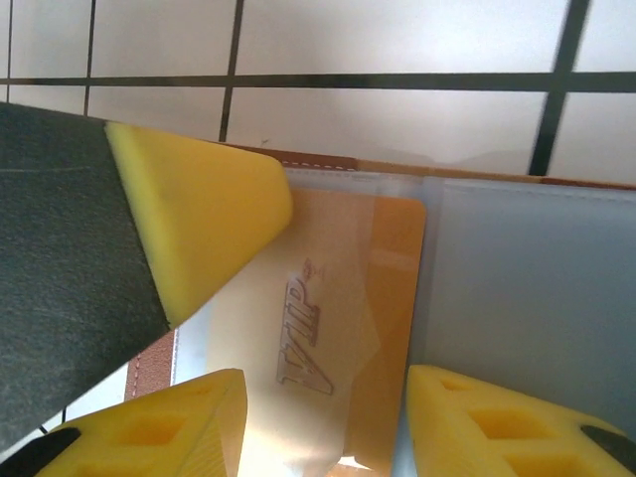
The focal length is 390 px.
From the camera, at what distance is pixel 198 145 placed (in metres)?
0.071

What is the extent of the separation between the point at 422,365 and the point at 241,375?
0.041m

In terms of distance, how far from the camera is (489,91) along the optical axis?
89 millimetres

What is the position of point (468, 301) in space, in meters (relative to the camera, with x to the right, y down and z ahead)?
(0.036, 0.014, 0.093)

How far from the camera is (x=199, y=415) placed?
0.222ft

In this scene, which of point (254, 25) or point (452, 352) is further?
point (254, 25)

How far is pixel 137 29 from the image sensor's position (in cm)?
16.4

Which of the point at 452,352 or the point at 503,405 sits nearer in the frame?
the point at 503,405

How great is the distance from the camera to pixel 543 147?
8.3 cm

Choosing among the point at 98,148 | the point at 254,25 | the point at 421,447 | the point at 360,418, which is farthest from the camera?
the point at 254,25

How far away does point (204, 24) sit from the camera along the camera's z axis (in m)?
0.141

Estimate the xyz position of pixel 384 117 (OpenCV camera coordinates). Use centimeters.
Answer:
(1.8, -3.3, 10.4)

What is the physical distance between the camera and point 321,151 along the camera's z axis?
115 millimetres

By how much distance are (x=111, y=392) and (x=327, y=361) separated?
135mm

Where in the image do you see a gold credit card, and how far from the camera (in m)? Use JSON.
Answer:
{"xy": [334, 287], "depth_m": 0.105}

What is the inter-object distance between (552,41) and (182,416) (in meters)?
0.104

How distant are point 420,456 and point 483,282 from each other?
4.0cm

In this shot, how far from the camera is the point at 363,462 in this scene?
0.341ft
